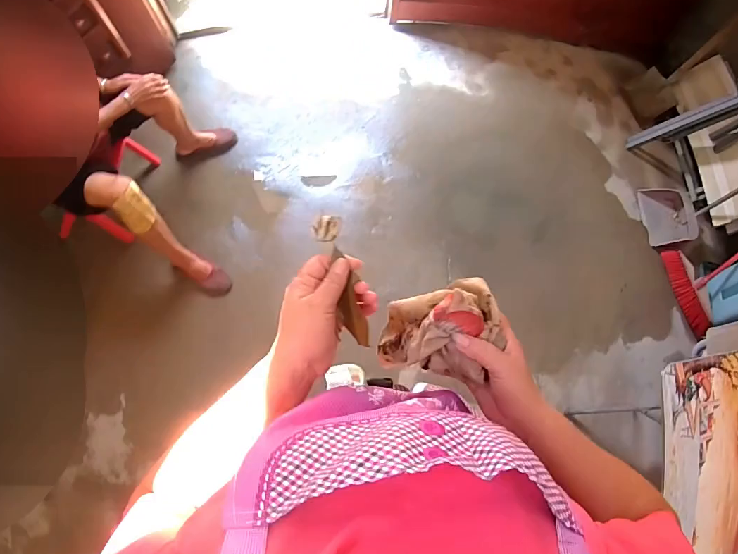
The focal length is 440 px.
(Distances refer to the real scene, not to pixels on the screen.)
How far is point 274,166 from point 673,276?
1.532 m

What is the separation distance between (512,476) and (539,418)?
0.182 metres

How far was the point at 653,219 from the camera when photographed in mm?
1392

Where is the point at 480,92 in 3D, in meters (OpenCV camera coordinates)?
(0.449, -0.716, 1.544)

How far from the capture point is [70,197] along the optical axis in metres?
1.113

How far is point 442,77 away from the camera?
5.114 ft

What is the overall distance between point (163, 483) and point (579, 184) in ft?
5.237

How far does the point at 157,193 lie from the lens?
59.05 inches

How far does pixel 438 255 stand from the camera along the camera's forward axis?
4.574 feet

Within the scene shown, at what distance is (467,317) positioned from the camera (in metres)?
0.406

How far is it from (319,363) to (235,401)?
8.7cm

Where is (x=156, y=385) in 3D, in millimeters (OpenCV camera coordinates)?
(-665, 337, 1218)

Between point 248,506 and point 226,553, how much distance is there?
0.125 ft

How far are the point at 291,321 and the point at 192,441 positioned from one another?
14.7 cm

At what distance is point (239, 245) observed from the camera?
1360 mm

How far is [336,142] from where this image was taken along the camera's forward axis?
4.736 feet

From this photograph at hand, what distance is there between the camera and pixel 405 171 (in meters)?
1.449

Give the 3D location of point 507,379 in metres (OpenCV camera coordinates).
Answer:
(0.133, 0.093, 0.388)
